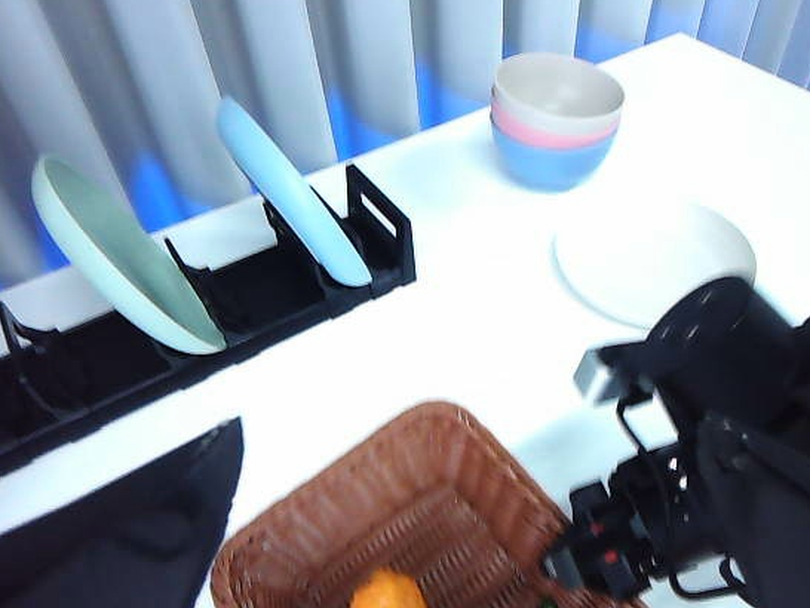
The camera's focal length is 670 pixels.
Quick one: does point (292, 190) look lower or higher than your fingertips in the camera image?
higher
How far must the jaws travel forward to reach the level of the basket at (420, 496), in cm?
31.2cm
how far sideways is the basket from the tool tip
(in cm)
4.1cm to the left
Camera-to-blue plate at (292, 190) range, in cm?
52.2cm
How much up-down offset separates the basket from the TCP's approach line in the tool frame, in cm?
24.5cm down
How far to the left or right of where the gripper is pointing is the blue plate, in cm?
14.0cm to the left
